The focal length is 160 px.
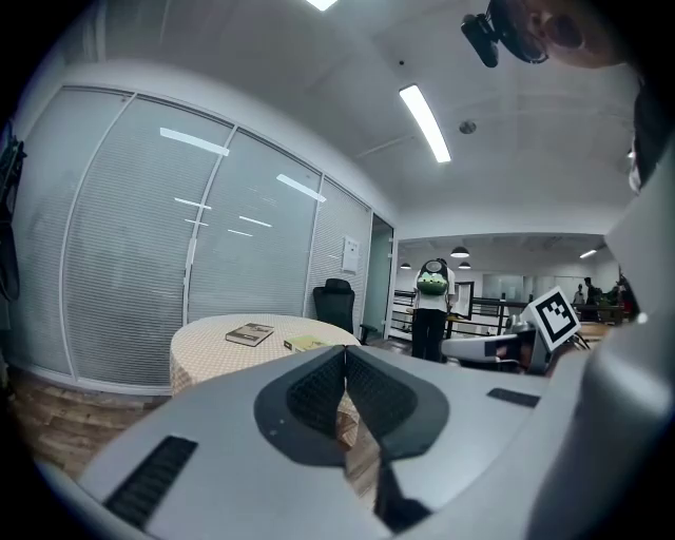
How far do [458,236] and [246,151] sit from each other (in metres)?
3.301

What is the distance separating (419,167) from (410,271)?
8.186 feet

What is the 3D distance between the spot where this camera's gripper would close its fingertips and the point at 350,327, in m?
1.770

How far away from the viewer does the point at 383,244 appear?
10.370 feet

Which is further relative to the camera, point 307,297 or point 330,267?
point 330,267

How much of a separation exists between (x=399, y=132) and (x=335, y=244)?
1.916 meters

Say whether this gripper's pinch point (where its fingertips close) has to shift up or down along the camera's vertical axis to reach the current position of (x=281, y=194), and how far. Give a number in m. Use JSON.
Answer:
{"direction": "up", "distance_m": 0.801}

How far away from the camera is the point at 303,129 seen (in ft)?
5.087

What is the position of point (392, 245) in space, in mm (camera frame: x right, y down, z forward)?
(1151, -515, 3209)

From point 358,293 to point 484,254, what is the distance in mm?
3774

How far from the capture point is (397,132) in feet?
5.953

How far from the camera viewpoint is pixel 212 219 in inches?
40.57

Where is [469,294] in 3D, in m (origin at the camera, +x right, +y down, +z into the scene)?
(1.517, 0.288, 1.515)

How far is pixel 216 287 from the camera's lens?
1076 mm

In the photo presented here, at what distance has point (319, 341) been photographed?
75.1cm

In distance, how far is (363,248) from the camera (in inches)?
95.16

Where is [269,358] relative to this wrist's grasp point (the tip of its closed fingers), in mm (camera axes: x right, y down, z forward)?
(-281, 300, 451)

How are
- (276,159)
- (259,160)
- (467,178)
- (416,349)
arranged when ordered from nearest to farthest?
(259,160) → (276,159) → (416,349) → (467,178)

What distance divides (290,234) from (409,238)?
245.3 cm

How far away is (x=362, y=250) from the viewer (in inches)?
94.26

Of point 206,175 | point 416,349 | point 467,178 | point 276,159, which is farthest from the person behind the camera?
point 467,178

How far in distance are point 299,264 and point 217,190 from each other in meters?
1.009

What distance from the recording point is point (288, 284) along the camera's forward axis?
1544mm

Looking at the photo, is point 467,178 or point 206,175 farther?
point 467,178

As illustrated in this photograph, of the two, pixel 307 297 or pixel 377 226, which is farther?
pixel 377 226

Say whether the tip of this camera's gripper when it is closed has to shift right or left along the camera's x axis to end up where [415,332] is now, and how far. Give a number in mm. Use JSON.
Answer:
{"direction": "right", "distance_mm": 857}

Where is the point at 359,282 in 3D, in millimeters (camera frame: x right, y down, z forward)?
(318, 185, 2351)
